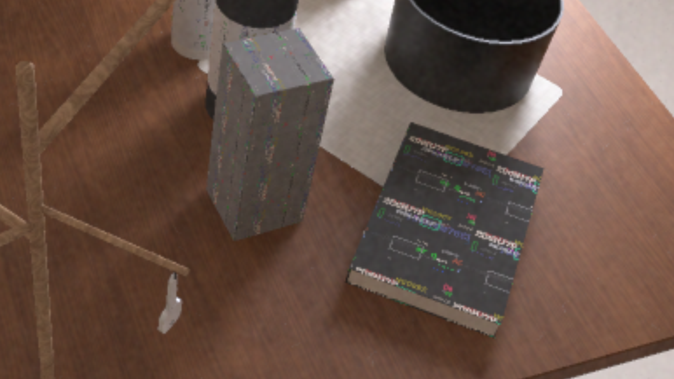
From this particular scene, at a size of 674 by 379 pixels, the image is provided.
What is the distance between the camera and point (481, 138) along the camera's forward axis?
1.268m

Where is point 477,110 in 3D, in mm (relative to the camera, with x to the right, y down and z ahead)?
(171, -96, 1293)

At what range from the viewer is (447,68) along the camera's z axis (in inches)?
49.11

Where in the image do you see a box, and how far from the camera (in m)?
(266,131), 0.993 m

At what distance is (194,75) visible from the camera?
1.259 metres

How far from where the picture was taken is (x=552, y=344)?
3.553 feet

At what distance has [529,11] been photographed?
135.9 cm

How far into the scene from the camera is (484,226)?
3.747 feet

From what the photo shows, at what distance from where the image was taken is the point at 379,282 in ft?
3.529

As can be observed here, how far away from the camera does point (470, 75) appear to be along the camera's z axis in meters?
1.247
